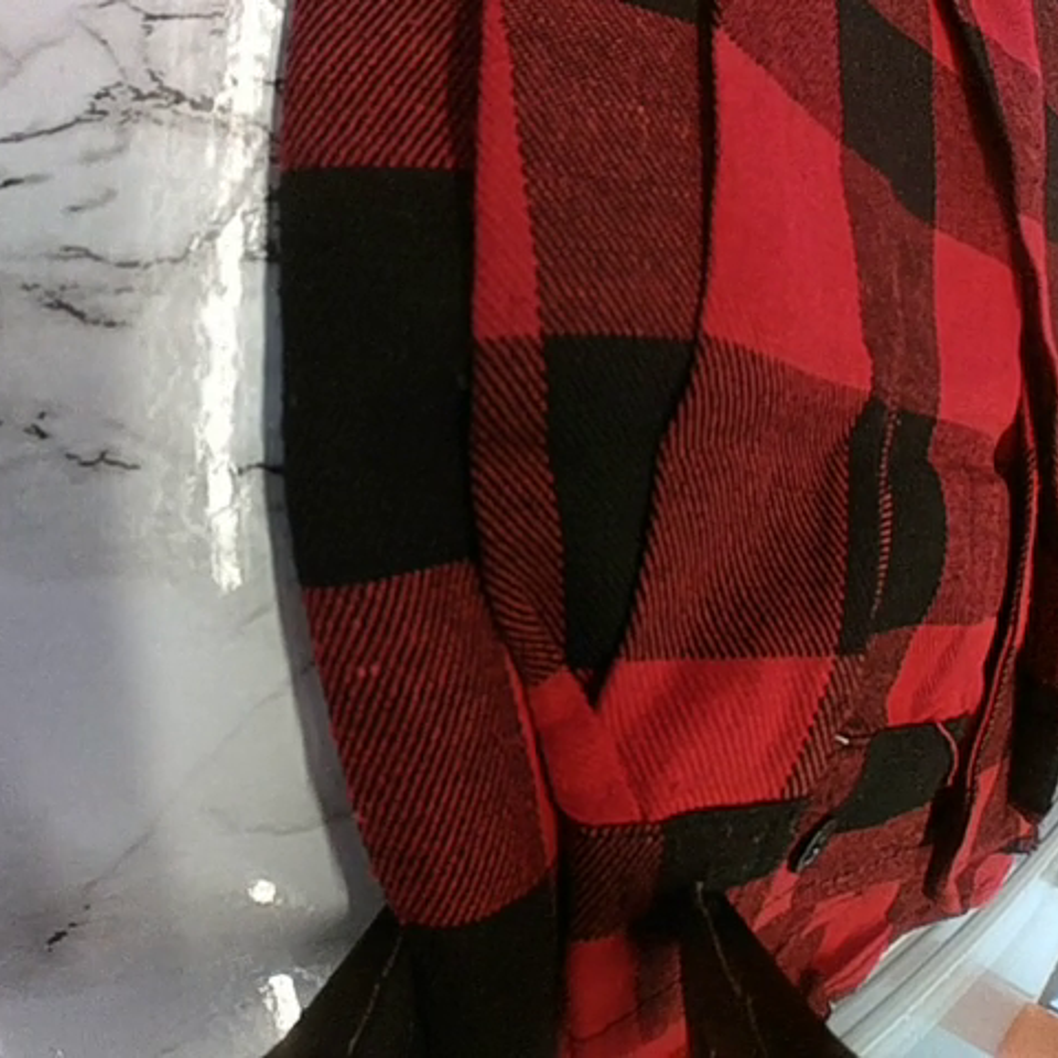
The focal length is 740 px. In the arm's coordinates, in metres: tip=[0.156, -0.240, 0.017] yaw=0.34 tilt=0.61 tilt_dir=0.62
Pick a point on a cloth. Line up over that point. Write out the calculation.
Cloth: pixel (704, 318)
Where the gripper would land: (556, 931)
Gap right in the image ≈ 0.019 m
Gap up in the image ≈ 0.079 m
Image right, in the arm's axes = (cos(yaw), sin(yaw)) = (cos(0.34), sin(0.34)) = (0.943, 0.333)
Image up, in the arm's axes = (-sin(yaw), cos(yaw)) = (-0.333, 0.943)
Move = gap right × image right + gap up × image up = 0.019 × (0.943, 0.333) + 0.079 × (-0.333, 0.943) = (-0.008, 0.081) m
Goal = tip + move = (0.156, -0.240) + (-0.008, 0.081) = (0.148, -0.159) m
Distance to move = √((-0.008)² + 0.081²) = 0.081 m
Already lined up (within 0.02 m)? 0.081 ≥ 0.02, so no
